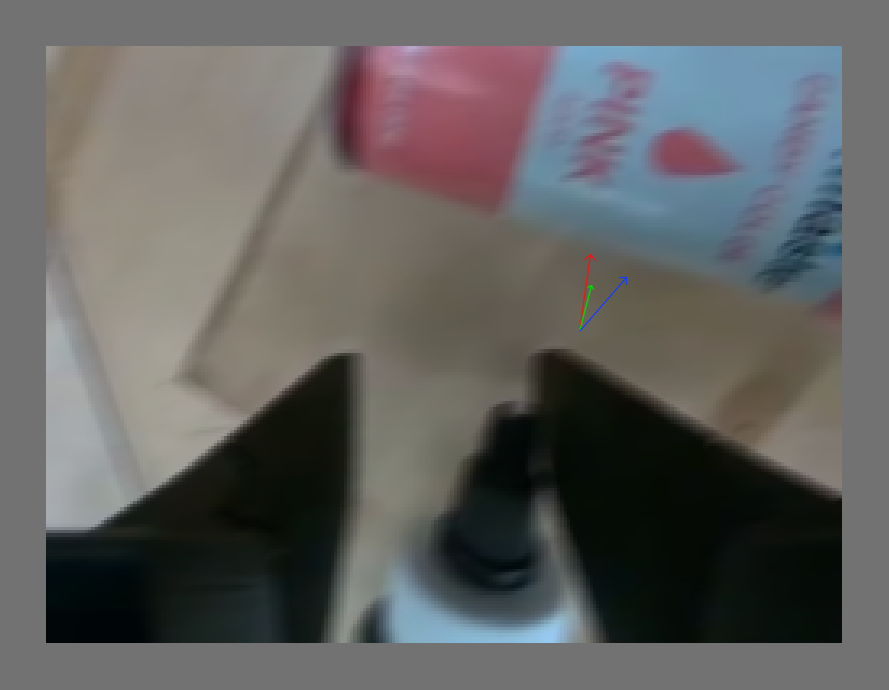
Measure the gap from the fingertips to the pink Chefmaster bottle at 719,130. 56 mm
